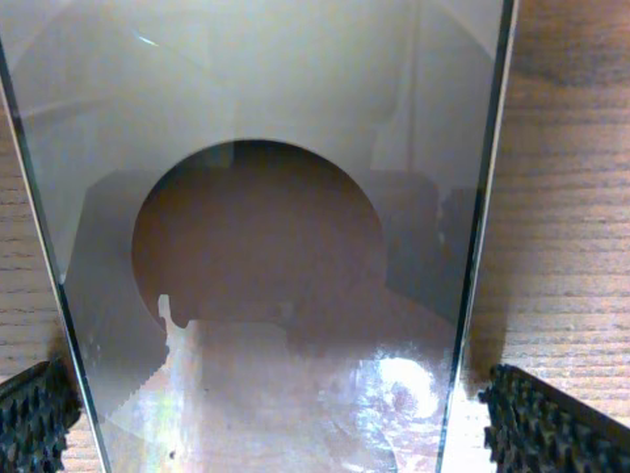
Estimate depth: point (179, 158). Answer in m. 0.070 m
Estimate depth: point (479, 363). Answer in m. 0.099 m
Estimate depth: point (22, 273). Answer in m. 0.083 m
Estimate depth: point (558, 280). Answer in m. 0.092 m
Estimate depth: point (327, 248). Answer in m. 0.079 m
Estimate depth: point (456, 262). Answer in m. 0.082 m
